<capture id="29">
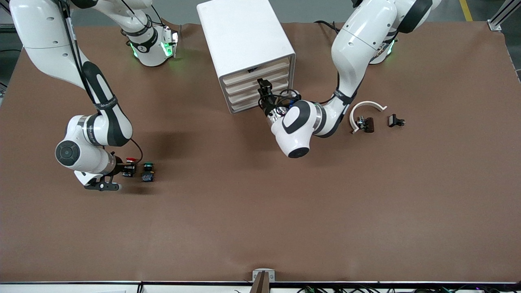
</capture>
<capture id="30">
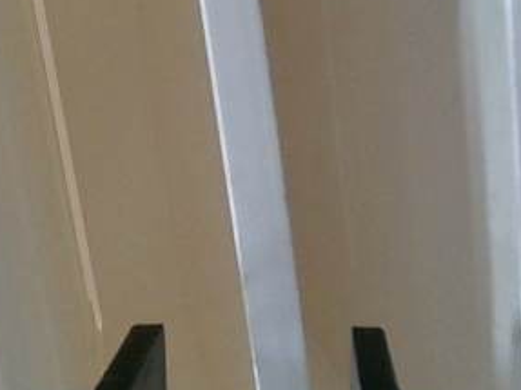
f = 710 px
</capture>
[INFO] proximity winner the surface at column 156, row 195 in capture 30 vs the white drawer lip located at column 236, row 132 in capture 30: the white drawer lip located at column 236, row 132 in capture 30
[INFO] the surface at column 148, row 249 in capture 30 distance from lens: 50.3 centimetres
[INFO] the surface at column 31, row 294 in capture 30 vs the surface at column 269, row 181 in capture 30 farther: the surface at column 31, row 294 in capture 30
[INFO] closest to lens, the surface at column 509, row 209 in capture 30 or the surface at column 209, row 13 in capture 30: the surface at column 209, row 13 in capture 30
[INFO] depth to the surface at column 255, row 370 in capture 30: 15.6 centimetres
